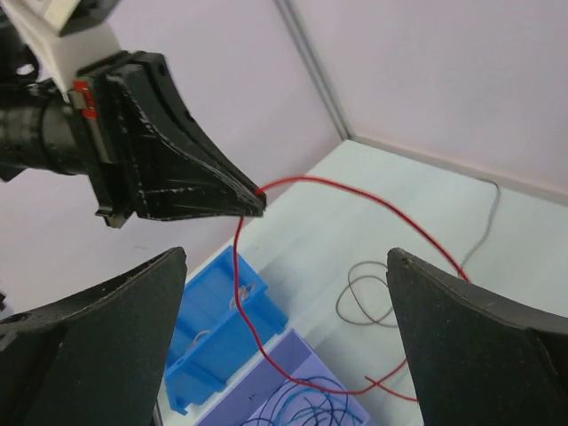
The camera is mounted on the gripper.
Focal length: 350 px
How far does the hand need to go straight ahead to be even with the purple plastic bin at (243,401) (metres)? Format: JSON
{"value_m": 0.025}
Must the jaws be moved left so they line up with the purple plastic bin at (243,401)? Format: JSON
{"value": true}
